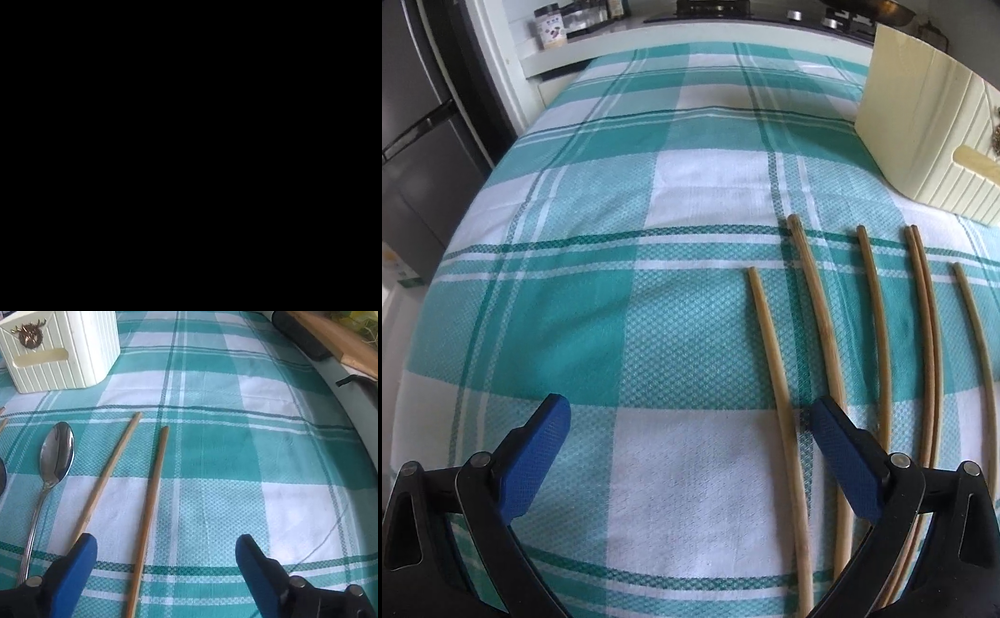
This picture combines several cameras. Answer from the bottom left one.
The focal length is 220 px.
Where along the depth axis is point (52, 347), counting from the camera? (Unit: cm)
21.0 centimetres
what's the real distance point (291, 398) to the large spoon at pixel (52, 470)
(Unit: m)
0.301 metres
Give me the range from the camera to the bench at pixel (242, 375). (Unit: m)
0.301 metres
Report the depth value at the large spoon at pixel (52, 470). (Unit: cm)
17.7 centimetres
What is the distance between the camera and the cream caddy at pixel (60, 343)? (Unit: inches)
8.2 inches
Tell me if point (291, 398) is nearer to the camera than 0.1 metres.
No
